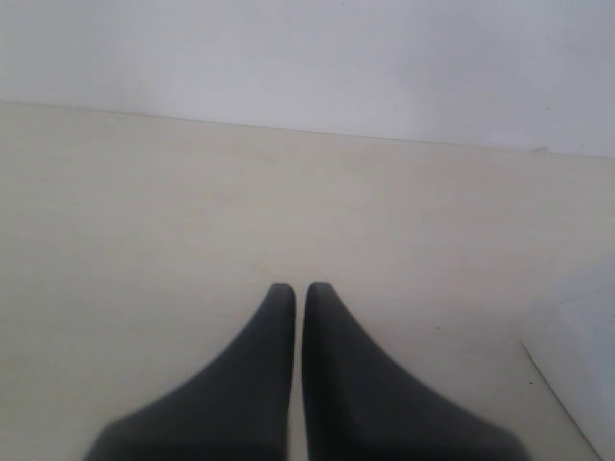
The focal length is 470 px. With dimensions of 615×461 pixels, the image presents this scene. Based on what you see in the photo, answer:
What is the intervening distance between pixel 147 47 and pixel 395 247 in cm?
38.3

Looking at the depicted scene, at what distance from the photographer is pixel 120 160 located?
518 millimetres

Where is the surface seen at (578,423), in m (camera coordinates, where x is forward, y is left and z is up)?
(0.276, -0.158, -0.124)

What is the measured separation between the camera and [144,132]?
58.8 centimetres

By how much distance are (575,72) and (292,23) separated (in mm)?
352

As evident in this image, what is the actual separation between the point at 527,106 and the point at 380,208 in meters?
0.284

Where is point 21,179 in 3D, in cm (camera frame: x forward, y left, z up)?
(46.5, 27.6, 2.9)

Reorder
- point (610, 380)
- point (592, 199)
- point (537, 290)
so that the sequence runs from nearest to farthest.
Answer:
1. point (610, 380)
2. point (537, 290)
3. point (592, 199)

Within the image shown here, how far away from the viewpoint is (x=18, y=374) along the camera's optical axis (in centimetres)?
27.7

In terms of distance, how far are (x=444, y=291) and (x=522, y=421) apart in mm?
113

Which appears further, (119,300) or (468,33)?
(468,33)

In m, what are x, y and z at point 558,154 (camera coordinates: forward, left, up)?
(0.636, -0.337, 0.073)

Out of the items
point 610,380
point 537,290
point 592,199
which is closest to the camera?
point 610,380

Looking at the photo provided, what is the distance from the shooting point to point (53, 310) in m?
0.323

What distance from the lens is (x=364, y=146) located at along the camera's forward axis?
608 millimetres

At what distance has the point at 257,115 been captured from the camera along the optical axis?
0.620 metres

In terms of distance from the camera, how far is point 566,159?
612mm

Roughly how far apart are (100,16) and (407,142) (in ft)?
1.331

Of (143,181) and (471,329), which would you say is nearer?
(471,329)

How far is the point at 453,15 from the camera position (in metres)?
0.548

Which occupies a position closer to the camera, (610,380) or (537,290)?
(610,380)

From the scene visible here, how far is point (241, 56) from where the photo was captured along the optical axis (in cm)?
57.7

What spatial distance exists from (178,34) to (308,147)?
0.667ft
